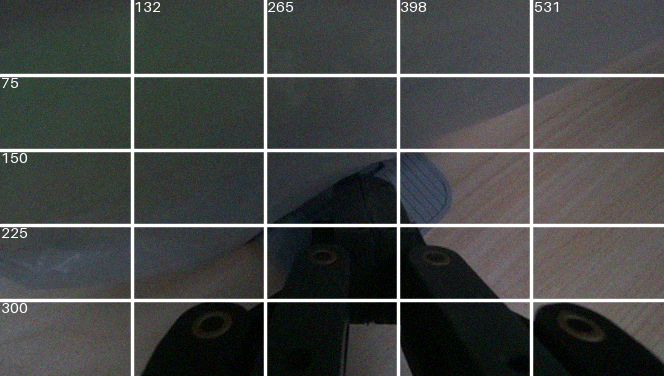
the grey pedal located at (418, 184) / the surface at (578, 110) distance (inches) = 5
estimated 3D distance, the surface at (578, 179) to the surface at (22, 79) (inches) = 9
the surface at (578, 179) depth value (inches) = 6
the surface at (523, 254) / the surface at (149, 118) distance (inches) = 6
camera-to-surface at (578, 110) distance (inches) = 7
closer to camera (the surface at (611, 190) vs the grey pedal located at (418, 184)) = grey pedal located at (418, 184)
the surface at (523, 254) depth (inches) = 5
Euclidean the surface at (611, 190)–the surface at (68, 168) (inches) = 9
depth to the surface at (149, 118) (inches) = 5
